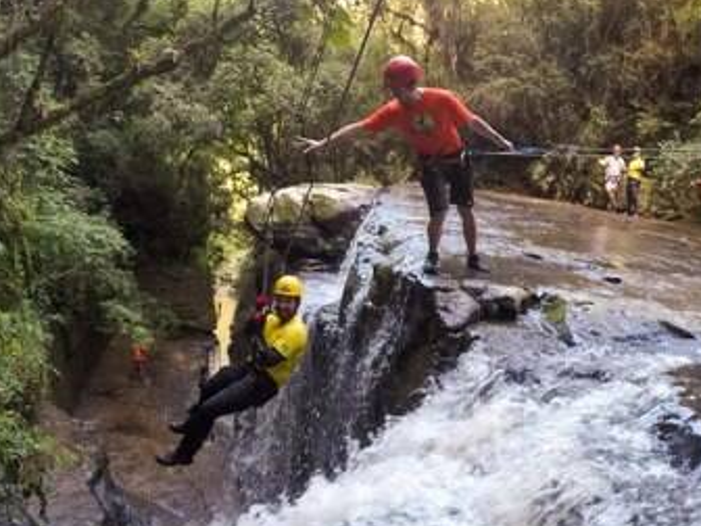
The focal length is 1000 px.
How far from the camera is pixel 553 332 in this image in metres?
7.84

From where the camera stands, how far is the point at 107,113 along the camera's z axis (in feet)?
54.6

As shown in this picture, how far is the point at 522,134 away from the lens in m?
20.6

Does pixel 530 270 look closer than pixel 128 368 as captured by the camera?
Yes

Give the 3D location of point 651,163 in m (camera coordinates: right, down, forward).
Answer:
(5.06, -1.65, 17.50)

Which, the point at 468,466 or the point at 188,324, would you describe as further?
the point at 188,324

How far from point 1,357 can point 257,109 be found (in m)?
11.3

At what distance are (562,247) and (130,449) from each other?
19.0 ft

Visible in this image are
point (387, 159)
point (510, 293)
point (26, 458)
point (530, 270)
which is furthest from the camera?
point (387, 159)

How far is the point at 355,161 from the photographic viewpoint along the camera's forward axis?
897 inches

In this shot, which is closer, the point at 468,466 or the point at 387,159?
the point at 468,466

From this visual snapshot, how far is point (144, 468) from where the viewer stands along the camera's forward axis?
11807 mm

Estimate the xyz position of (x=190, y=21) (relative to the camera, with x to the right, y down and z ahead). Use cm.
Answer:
(-277, -415, 1736)

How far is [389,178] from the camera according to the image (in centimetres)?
2240

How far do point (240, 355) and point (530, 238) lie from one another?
18.8 ft

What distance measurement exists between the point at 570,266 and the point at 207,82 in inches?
354

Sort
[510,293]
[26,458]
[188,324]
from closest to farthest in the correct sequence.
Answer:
[26,458] → [510,293] → [188,324]

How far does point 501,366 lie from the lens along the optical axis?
7.21 m

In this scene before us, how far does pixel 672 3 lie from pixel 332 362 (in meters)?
11.3

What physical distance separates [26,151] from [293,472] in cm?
479

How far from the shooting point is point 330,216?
16.9 m

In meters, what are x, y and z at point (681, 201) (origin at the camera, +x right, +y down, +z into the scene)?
(5.32, -0.98, 16.78)

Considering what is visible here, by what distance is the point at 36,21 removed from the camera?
533 cm
